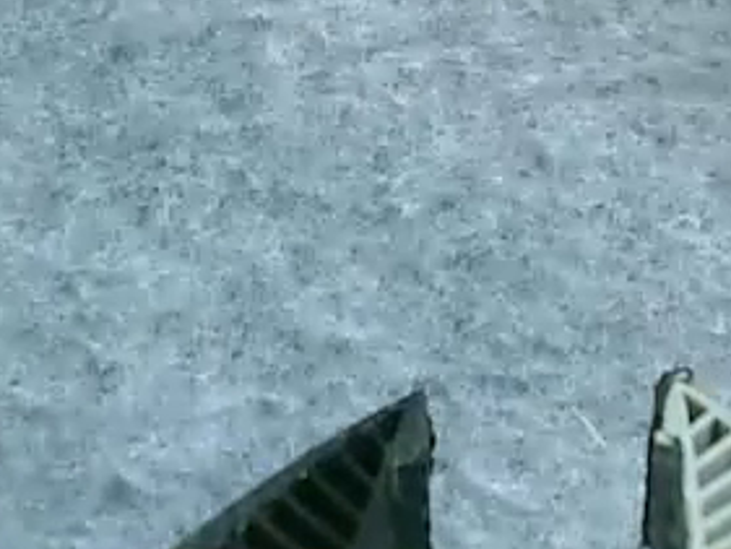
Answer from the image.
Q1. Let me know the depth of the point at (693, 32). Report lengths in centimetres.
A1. 15.4cm

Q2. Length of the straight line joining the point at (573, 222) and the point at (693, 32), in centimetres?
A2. 3.1cm

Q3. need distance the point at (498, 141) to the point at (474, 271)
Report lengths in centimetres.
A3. 1.8cm

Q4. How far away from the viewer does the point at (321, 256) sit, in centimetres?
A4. 15.4cm

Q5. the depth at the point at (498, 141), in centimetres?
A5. 15.4cm

